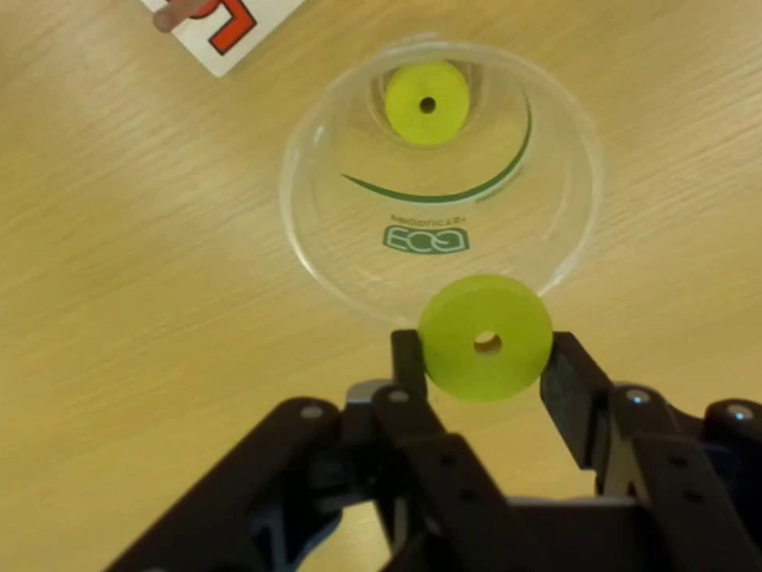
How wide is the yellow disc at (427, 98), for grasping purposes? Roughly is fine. That'd be about 4 centimeters.
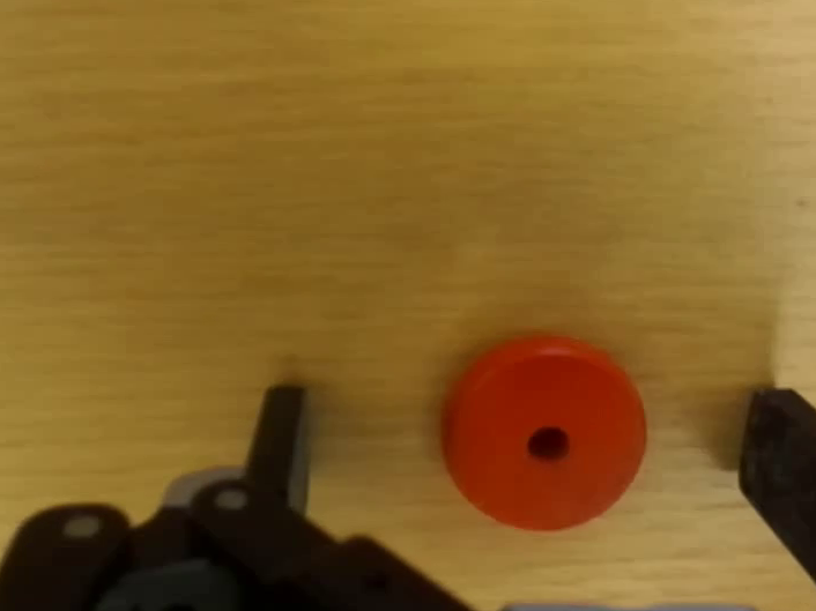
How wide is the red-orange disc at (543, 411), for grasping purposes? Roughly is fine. That'd be about 4 centimeters.
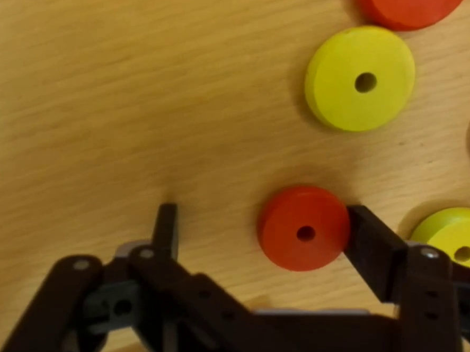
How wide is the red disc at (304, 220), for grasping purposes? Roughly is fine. That'd be about 4 centimeters.
